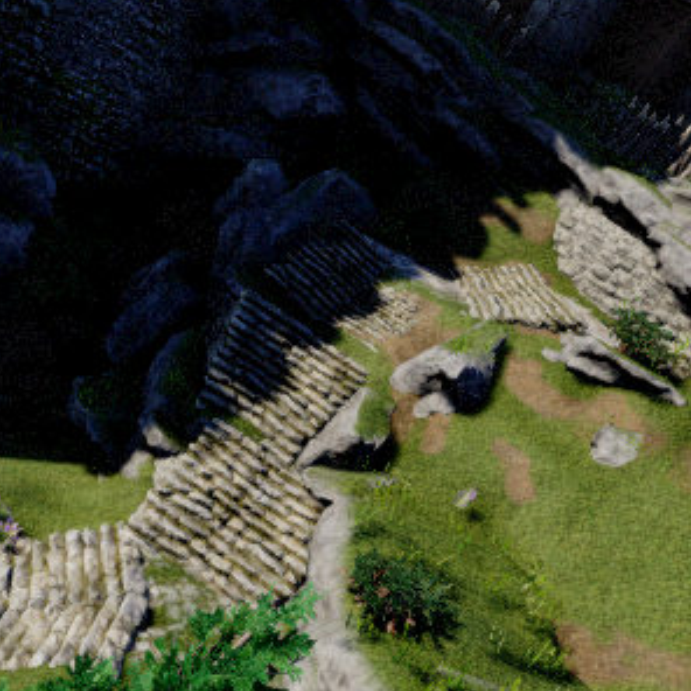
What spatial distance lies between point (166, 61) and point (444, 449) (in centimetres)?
1666

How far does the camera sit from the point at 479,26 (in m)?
31.5

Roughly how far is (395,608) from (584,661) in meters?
5.25

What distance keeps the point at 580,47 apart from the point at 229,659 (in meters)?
35.7

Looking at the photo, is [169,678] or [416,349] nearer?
[169,678]

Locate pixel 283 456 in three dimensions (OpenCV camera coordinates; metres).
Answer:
(-1.54, 2.78, 17.78)

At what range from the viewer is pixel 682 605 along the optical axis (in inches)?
622

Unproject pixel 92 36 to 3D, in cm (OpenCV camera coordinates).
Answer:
(-800, -941, 2467)

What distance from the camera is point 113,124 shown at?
26228mm

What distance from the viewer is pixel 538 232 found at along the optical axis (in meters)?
28.4

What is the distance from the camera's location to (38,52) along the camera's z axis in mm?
23740

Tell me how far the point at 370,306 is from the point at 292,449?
6308 mm

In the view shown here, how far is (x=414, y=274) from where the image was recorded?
24.6m

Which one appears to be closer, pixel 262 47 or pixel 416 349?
pixel 416 349

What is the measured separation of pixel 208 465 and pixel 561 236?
17.1 m

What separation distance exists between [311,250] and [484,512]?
9991mm

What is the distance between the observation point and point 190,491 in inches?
629

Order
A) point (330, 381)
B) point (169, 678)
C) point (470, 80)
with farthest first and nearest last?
point (470, 80), point (330, 381), point (169, 678)

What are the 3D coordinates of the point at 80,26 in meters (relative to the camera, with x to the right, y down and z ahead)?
(-8.26, -9.57, 24.38)

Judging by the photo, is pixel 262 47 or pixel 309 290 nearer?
pixel 309 290

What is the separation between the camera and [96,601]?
12979mm

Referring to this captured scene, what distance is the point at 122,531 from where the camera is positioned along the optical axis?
48.3ft

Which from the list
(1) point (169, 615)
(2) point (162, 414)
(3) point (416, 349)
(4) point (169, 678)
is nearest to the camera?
(4) point (169, 678)
